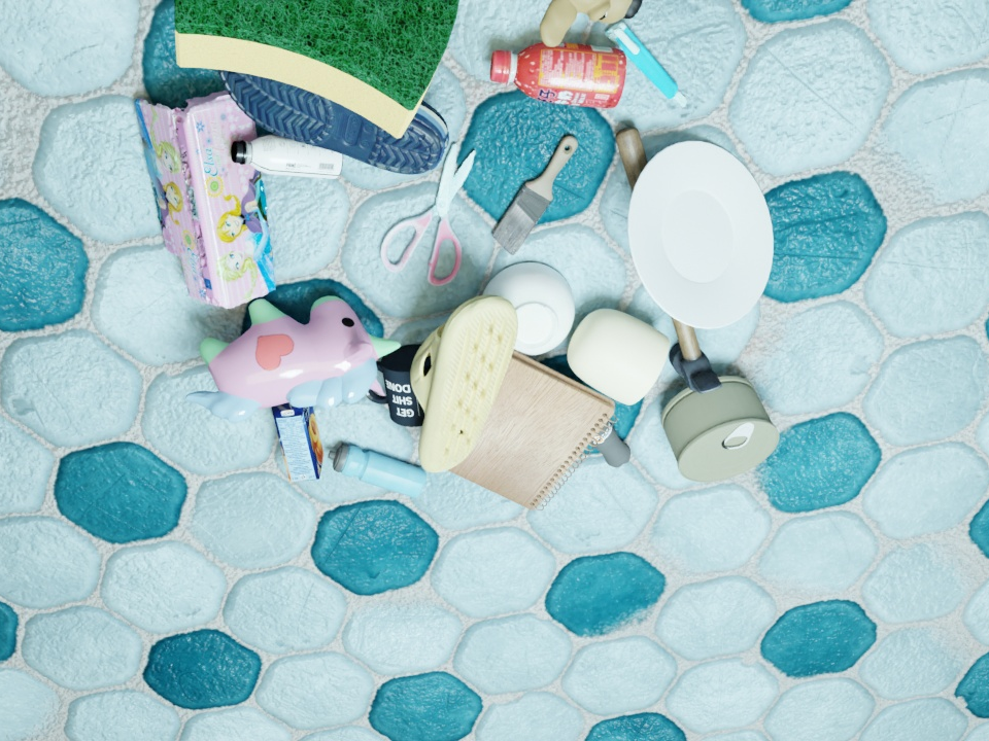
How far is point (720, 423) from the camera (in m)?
1.145
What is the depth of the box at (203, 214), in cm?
105.3
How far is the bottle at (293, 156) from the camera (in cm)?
101.0
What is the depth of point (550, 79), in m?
0.960
